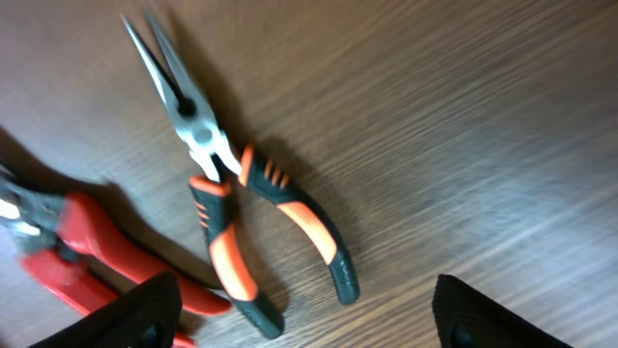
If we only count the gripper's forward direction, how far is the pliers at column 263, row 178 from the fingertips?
Approximately 5.5 centimeters.
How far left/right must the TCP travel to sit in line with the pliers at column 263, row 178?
1.9 centimeters left.
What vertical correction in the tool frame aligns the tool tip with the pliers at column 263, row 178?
1.0 centimeters up.
